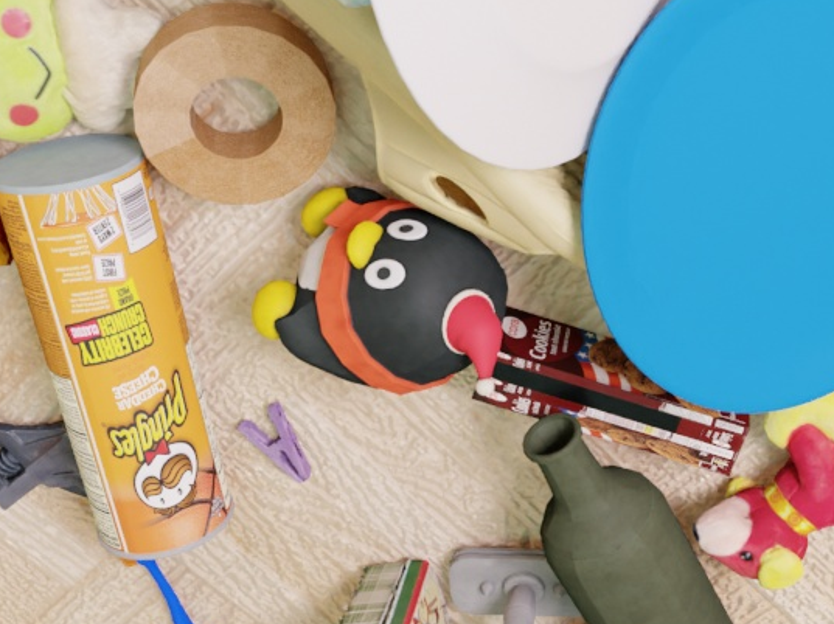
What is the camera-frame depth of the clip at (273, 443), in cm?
80.6
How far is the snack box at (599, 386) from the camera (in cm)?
75.5
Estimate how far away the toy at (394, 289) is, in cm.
70.0
